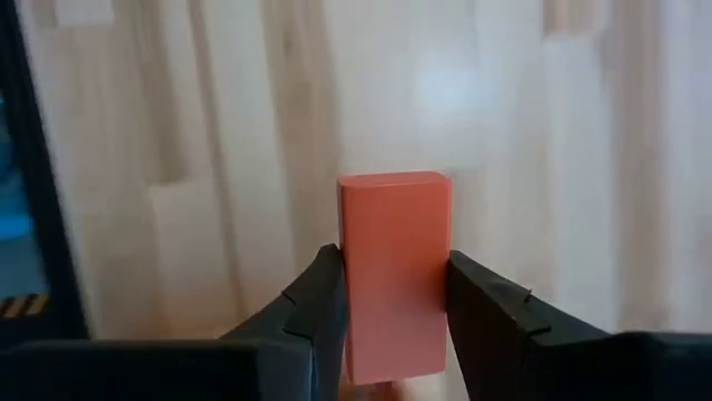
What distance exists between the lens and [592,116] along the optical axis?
9.36 inches

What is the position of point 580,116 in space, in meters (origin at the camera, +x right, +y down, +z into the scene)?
(0.144, -0.057, 0.237)

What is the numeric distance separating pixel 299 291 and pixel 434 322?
0.145 ft

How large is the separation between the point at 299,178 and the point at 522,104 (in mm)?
152

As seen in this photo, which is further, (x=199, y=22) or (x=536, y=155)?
(x=536, y=155)

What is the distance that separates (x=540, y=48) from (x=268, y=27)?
0.171m

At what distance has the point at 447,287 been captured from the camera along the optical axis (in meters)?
0.096

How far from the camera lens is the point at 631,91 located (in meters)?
0.237

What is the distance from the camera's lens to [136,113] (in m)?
0.222

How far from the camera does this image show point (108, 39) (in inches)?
8.51

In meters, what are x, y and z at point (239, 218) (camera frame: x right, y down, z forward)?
(-0.078, 0.010, 0.234)

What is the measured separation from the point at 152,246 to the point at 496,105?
0.787 ft

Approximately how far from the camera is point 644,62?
235 mm

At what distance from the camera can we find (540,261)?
248 mm

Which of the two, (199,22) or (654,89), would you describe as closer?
(199,22)

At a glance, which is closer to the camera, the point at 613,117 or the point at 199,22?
the point at 199,22

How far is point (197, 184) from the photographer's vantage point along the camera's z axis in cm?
23.0

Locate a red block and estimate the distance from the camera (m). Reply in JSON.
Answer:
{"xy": [396, 212], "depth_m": 0.093}
